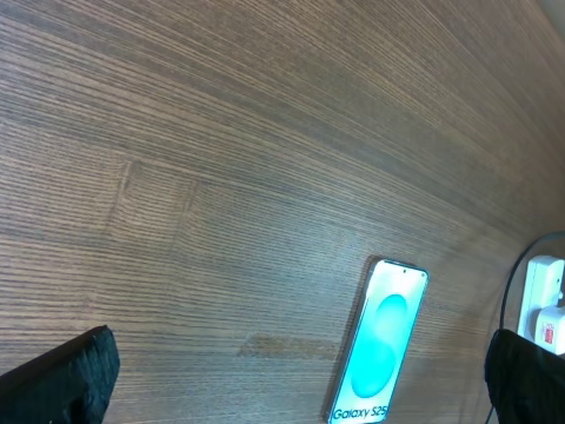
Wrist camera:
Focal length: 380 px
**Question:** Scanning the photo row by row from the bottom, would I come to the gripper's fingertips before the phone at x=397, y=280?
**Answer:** Yes.

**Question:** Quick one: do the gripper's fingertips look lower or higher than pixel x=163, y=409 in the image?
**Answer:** The gripper's fingertips are higher in the image.

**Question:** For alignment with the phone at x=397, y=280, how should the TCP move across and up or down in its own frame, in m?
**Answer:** It's 0.076 m to the right and 0.122 m down in the gripper's frame.

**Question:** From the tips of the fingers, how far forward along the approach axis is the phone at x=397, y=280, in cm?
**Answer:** Around 19.5 cm to go.

